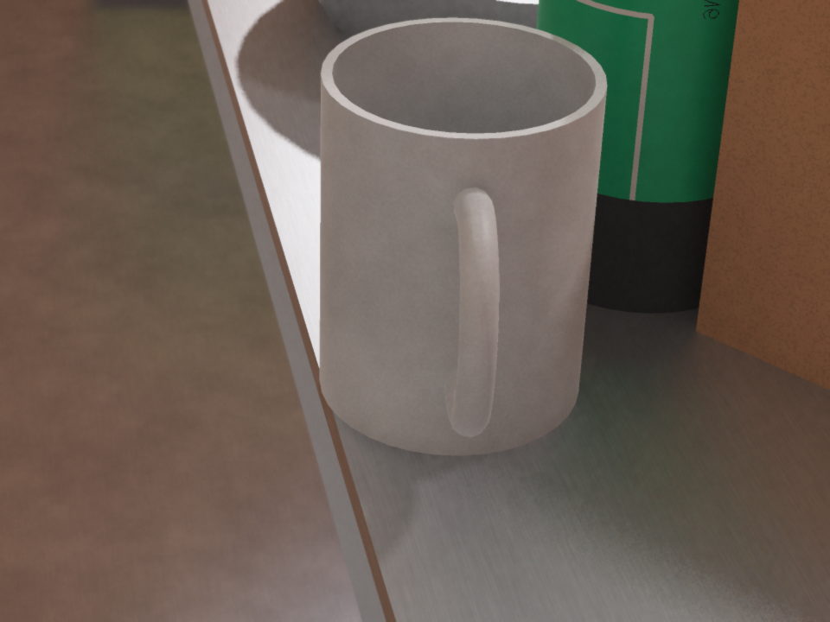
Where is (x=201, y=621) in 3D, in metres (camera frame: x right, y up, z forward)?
(-0.167, -0.243, 1.456)

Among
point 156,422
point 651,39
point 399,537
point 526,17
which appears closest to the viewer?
point 399,537

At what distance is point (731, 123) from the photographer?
0.543 m

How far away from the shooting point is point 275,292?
633 millimetres

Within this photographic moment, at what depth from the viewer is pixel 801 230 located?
21.30 inches

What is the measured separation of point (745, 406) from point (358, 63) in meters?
0.151

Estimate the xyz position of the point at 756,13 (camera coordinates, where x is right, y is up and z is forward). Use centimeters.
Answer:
(9.6, 8.3, 52.2)

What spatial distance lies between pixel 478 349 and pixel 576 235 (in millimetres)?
60

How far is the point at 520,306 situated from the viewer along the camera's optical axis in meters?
0.502

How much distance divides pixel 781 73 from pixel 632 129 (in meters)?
0.052

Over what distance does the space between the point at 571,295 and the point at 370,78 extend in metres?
0.085

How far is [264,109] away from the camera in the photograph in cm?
70.7

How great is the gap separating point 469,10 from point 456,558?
0.276 metres

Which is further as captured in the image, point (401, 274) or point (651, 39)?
point (651, 39)

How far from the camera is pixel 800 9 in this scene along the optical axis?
513mm

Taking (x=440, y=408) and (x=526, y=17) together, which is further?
(x=526, y=17)

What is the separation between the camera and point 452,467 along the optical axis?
1.701 ft

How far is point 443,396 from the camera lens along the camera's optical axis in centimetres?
51.3

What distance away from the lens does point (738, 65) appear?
1.749 ft

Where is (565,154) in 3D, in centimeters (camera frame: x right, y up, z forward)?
(3.9, 4.1, 48.4)

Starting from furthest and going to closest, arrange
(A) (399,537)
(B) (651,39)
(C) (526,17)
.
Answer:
(C) (526,17) → (B) (651,39) → (A) (399,537)

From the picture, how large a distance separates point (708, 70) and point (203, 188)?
1.544 m
